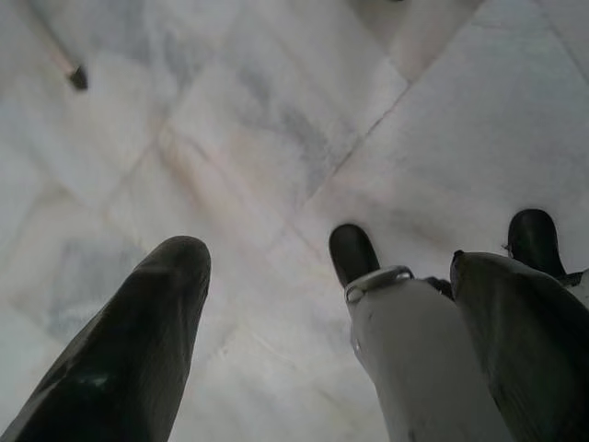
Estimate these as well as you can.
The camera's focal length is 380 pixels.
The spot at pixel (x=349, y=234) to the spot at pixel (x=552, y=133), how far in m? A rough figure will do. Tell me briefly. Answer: It's about 0.37 metres.
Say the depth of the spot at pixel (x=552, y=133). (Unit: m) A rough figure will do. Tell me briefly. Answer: Close to 0.60 metres.
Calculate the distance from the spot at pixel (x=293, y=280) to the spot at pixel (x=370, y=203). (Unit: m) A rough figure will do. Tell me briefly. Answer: approx 0.19 metres
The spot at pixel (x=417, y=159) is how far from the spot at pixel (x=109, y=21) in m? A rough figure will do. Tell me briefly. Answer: About 0.57 metres, straight-line.
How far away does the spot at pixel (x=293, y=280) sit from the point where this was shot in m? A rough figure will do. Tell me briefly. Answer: Close to 0.66 metres.
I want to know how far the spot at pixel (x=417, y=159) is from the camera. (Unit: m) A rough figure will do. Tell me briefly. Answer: 0.62 metres.
